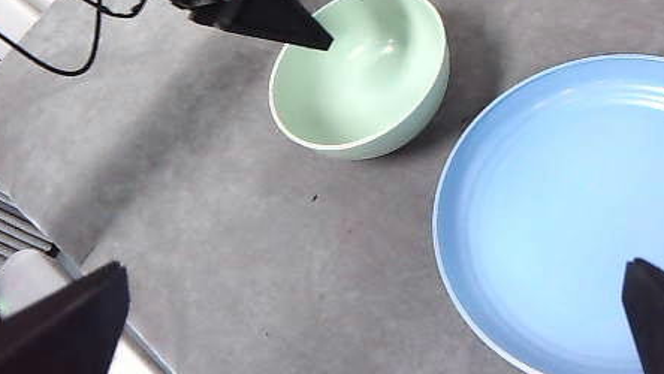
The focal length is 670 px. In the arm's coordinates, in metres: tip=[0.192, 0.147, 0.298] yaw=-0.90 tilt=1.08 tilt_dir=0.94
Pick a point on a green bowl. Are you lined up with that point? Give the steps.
Green bowl: at (352, 100)
Spot straight below the gripper: below the image
Gap right in the image: about -0.142 m
Gap up in the image: about 0.268 m
Image right, in the arm's axes = (cos(yaw), sin(yaw)) = (cos(-0.90), sin(-0.90)) = (0.622, -0.783)
Image up, in the arm's axes = (-sin(yaw), cos(yaw)) = (0.783, 0.622)
Move = gap right * image right + gap up * image up = -0.142 * (0.622, -0.783) + 0.268 * (0.783, 0.622) = (0.122, 0.278) m
Goal = tip + move = (0.192, 0.147) + (0.122, 0.278) = (0.314, 0.425) m
Distance to move = sqrt(0.122^2 + 0.278^2) = 0.304 m
Lined up (within 0.02 m)? 0.304 >= 0.02, so no
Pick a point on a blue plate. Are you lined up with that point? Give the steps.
Blue plate: at (610, 160)
Spot straight below the gripper: below the image
Gap right in the image: about 0.028 m
Gap up in the image: about 0.174 m
Image right, in the arm's axes = (cos(yaw), sin(yaw)) = (cos(-0.90), sin(-0.90)) = (0.622, -0.783)
Image up, in the arm's axes = (-sin(yaw), cos(yaw)) = (0.783, 0.622)
Move = gap right * image right + gap up * image up = 0.028 * (0.622, -0.783) + 0.174 * (0.783, 0.622) = (0.154, 0.086) m
Goal = tip + move = (0.192, 0.147) + (0.154, 0.086) = (0.346, 0.233) m
Distance to move = sqrt(0.154^2 + 0.086^2) = 0.176 m
Lined up (within 0.02 m)? 0.176 >= 0.02, so no
